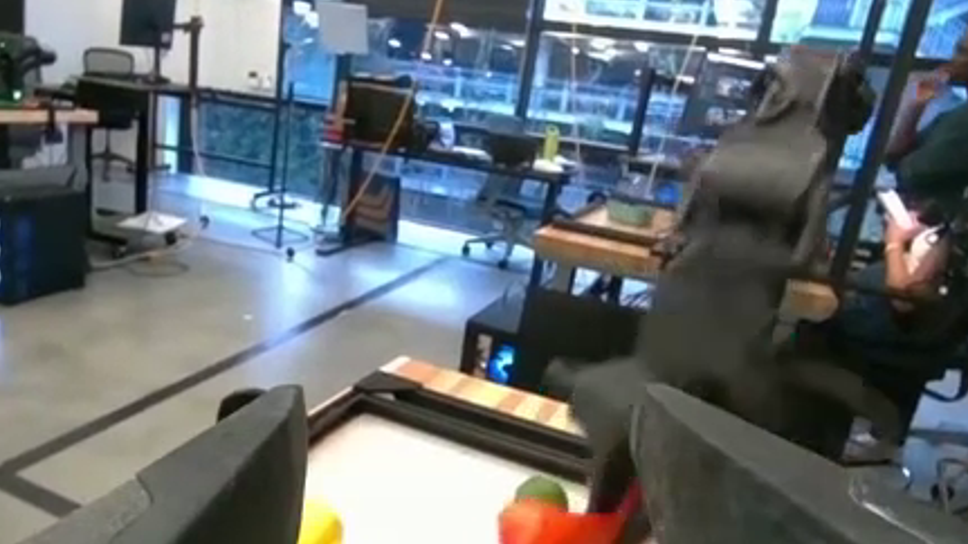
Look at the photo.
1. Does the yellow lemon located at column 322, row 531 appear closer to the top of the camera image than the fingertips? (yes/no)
No
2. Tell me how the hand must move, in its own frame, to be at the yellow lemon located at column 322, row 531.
Left: 7.0 centimetres, down: 28.6 centimetres, forward: 34.0 centimetres
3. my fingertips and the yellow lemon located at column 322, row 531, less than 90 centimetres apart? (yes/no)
Yes
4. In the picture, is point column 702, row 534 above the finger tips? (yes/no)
No
